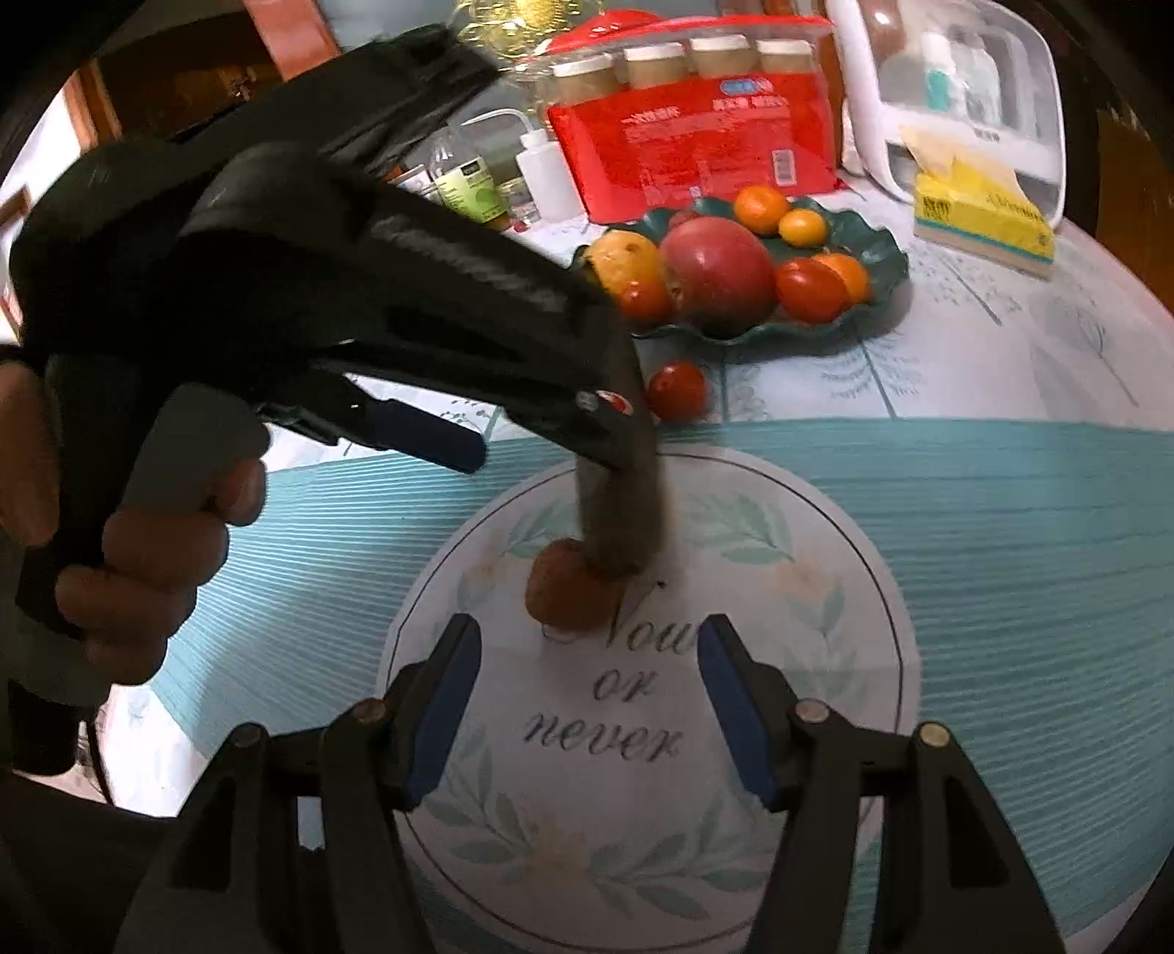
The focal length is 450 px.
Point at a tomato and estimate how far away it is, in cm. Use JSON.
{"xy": [679, 385], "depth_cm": 18.7}
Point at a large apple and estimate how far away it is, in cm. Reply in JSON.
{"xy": [719, 269], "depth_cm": 18.2}
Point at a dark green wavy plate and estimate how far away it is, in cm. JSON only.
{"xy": [850, 233], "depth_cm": 24.8}
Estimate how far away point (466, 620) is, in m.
0.110
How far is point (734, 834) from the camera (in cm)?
9.8
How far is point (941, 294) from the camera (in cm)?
20.3
